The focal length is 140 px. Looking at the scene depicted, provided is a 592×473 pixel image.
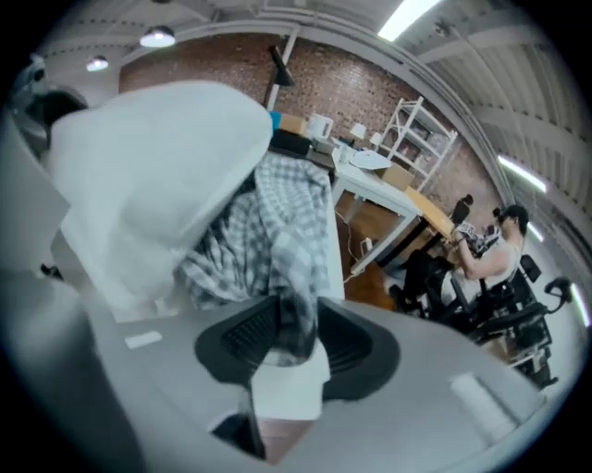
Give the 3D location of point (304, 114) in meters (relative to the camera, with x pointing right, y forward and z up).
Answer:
(0.127, 2.135, 2.158)

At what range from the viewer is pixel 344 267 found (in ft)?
4.185

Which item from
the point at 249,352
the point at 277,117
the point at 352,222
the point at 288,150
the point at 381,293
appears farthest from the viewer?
the point at 352,222

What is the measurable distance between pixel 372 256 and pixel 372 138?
190.4cm

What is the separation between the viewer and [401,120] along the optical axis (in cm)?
183.6

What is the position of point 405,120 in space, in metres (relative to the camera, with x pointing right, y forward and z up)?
(2.028, 1.815, 2.082)

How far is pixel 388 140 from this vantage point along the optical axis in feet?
7.071

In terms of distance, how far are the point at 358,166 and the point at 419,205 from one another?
53.9 cm

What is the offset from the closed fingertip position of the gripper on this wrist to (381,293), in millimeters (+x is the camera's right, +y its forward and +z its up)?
(823, 1072, -559)

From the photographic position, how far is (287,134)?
0.628 meters

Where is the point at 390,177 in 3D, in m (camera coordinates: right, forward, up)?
(0.637, 0.823, 0.364)

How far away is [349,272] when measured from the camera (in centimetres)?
125.1

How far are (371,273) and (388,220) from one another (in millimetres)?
1381

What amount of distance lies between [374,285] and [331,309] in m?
1.427

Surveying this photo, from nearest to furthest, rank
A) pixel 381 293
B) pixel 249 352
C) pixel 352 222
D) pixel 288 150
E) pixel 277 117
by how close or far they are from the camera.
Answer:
pixel 249 352, pixel 288 150, pixel 277 117, pixel 381 293, pixel 352 222

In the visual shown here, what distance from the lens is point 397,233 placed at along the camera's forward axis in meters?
0.827

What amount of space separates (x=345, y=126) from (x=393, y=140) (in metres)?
0.995

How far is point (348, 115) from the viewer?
6.661 ft

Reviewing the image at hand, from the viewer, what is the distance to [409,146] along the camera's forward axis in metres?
2.110

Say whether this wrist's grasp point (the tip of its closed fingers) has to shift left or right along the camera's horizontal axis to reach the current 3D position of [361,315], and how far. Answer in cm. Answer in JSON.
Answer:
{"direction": "right", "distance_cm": 4.4}

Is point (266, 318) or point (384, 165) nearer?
point (266, 318)

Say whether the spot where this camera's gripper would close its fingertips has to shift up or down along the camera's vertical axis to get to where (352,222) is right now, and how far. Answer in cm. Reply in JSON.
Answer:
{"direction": "up", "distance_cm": 17.1}

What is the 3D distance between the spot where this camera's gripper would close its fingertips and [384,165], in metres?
0.919

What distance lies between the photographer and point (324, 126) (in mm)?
1009

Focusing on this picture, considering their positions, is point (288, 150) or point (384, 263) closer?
point (288, 150)

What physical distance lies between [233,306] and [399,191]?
3.600ft

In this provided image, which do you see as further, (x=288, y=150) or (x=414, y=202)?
(x=414, y=202)
